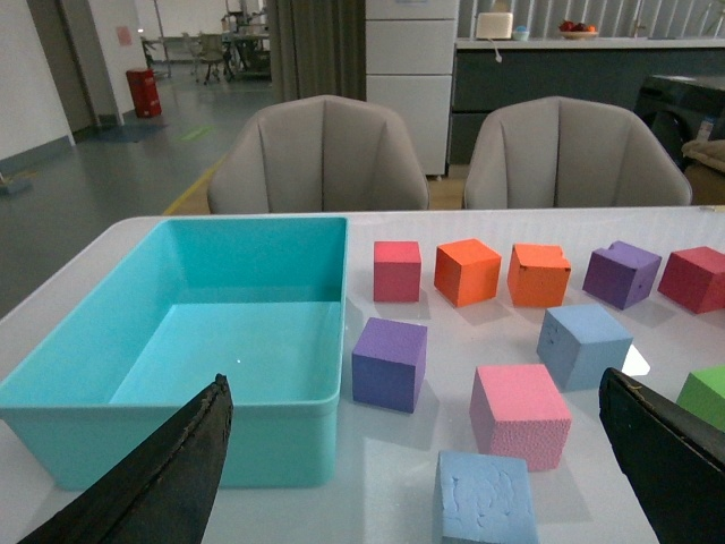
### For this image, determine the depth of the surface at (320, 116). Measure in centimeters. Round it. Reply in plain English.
Its depth is about 100 cm.

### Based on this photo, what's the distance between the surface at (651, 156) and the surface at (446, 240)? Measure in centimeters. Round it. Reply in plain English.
About 57 cm.

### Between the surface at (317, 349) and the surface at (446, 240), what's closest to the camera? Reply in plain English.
The nearer one is the surface at (317, 349).

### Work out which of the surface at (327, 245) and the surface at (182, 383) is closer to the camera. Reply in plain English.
The surface at (182, 383) is nearer.

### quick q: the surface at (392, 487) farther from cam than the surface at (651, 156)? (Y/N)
N

